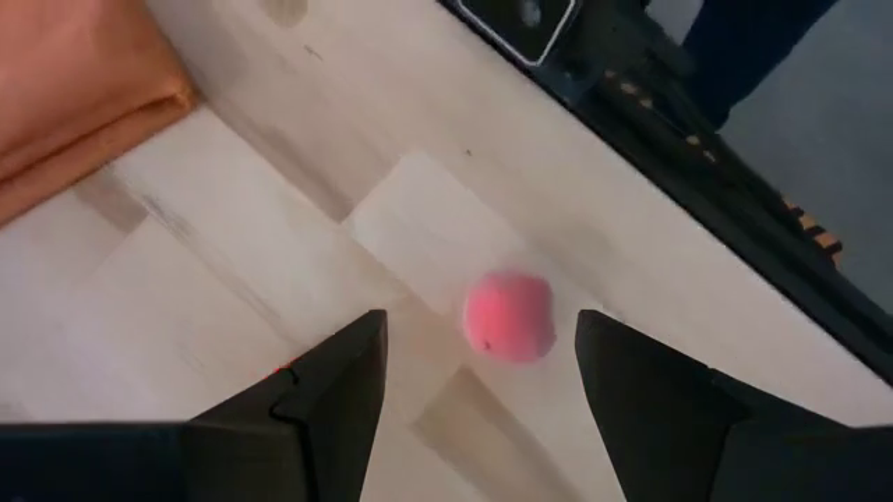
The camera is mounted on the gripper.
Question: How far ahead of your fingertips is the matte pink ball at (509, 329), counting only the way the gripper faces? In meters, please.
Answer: 0.035 m

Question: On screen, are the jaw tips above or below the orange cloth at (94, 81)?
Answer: Below

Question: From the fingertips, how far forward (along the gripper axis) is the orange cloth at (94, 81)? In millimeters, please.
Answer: 76 mm

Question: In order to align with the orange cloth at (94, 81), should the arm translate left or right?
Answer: Left

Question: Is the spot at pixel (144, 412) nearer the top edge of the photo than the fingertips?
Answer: No

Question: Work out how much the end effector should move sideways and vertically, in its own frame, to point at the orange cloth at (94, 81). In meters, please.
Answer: Left: 0.139 m and up: 0.059 m

